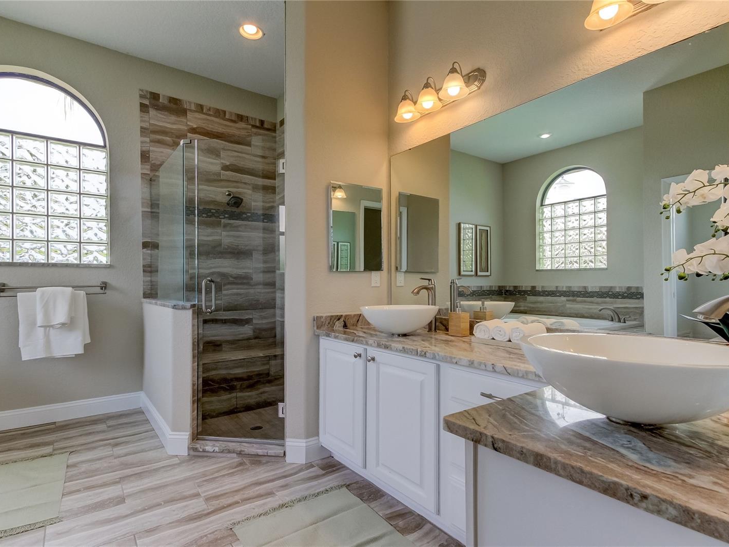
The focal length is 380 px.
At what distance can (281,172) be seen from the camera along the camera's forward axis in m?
2.85

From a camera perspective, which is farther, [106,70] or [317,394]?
[106,70]

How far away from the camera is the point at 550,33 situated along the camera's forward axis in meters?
1.76

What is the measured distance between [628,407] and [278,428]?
250 cm

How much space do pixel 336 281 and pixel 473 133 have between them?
47.2 inches

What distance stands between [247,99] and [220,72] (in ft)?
1.19

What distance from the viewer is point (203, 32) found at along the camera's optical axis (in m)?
3.07

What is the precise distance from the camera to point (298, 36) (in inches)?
92.9

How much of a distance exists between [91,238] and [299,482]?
8.69 feet

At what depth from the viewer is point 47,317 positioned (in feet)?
9.45

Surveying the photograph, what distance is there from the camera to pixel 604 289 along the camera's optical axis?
5.37ft

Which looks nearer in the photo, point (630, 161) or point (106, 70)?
point (630, 161)

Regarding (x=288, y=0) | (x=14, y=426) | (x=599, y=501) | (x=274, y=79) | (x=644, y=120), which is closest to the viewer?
(x=599, y=501)

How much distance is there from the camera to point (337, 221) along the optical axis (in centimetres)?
247

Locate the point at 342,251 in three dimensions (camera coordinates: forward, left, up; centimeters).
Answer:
(250, 14, 14)

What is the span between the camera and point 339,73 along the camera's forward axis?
2499 millimetres

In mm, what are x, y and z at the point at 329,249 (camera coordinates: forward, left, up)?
(2462, 227, 156)

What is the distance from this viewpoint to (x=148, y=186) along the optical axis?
346 cm

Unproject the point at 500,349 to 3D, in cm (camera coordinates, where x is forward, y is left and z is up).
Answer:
(170, -60, -34)

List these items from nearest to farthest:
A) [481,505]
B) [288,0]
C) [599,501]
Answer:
[599,501]
[481,505]
[288,0]

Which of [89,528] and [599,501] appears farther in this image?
[89,528]

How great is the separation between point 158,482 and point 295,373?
943 mm

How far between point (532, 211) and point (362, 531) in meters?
1.69
